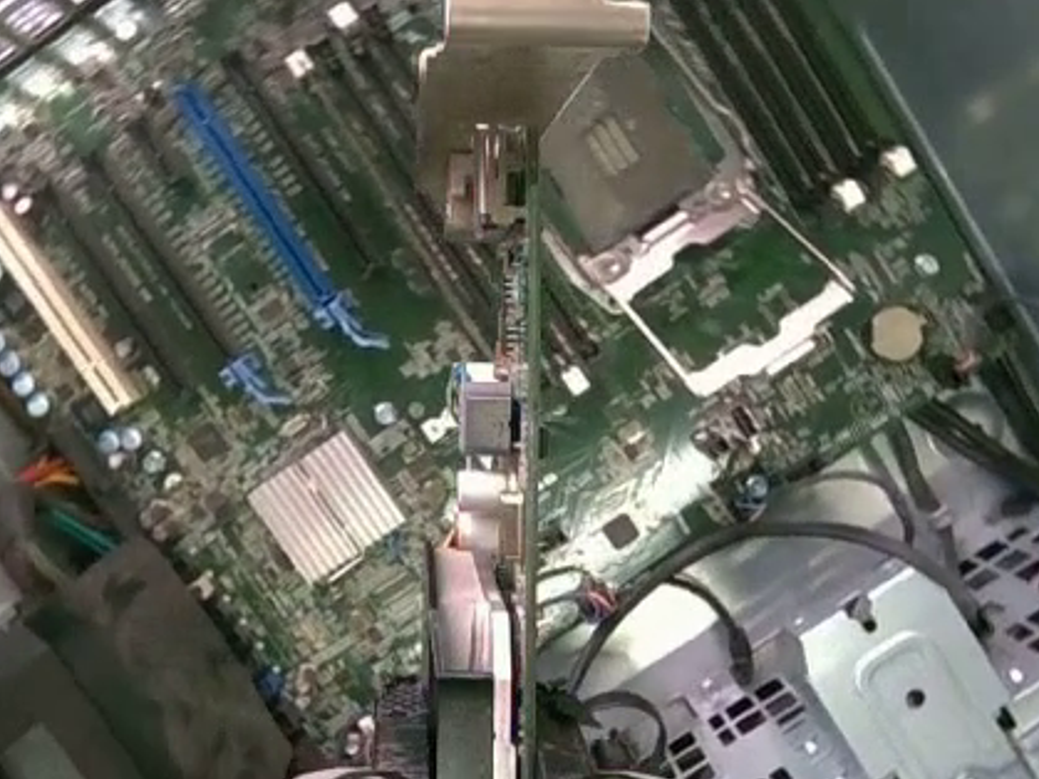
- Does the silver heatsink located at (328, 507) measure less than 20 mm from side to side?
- no
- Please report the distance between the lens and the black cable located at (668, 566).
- 365 mm
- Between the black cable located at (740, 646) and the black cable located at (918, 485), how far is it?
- 94 mm
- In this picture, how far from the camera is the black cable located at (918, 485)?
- 379 mm
